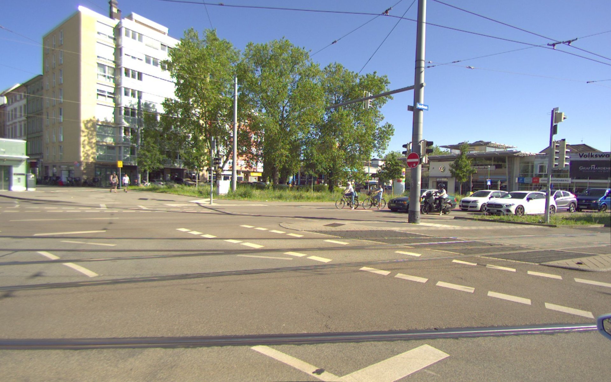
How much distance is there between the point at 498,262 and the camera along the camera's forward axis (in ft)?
21.9

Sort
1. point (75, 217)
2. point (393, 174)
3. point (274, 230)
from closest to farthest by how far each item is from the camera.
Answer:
1. point (274, 230)
2. point (75, 217)
3. point (393, 174)

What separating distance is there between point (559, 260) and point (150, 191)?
31626 millimetres

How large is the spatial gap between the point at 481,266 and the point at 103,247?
8.21m

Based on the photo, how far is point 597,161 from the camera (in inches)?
1790

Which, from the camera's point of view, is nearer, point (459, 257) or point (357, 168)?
point (459, 257)

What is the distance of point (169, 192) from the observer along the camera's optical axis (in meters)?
29.3

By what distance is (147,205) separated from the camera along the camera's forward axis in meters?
19.7

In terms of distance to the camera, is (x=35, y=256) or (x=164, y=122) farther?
(x=164, y=122)

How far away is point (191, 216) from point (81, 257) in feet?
24.2

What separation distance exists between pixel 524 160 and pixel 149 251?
59.2 meters

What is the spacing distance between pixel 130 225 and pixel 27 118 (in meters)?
64.4

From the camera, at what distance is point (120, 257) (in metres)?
6.21

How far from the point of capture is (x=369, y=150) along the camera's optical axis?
1675 inches

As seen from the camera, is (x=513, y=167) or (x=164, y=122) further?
(x=513, y=167)

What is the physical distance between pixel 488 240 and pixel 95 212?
15720mm

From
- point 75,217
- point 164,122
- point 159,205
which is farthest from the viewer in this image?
point 164,122

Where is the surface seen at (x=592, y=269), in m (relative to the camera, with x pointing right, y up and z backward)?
(5.49, -1.41, -6.05)

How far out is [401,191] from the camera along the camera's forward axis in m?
39.5

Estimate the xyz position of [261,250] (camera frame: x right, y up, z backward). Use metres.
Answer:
(-1.05, -1.25, -7.18)

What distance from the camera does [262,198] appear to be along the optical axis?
1077 inches

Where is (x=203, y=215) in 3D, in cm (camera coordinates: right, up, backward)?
(-470, -97, -1406)

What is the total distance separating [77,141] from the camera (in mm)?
42420
